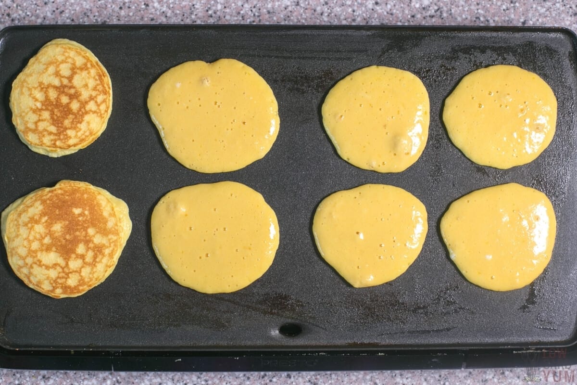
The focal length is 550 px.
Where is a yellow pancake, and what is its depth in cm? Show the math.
Location: (214, 114)
Opposite edges: (149, 97), (277, 132)
Span in the image = √((277 - 149)² + (132 - 97)²) = 133 px
True span ≈ 12.2 cm
Depth = focal length · true span / span in the image = 550 · 12.2 / 133 = 50.5 cm
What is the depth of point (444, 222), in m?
0.506
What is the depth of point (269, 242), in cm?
50.1
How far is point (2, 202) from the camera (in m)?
0.502
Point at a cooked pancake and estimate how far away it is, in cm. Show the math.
Location: (60, 98)
Opposite edges: (45, 154), (77, 43)
Span in the image = √((77 - 45)² + (154 - 43)²) = 116 px
True span ≈ 10.2 cm
Depth = focal length · true span / span in the image = 550 · 10.2 / 116 = 48.4 cm
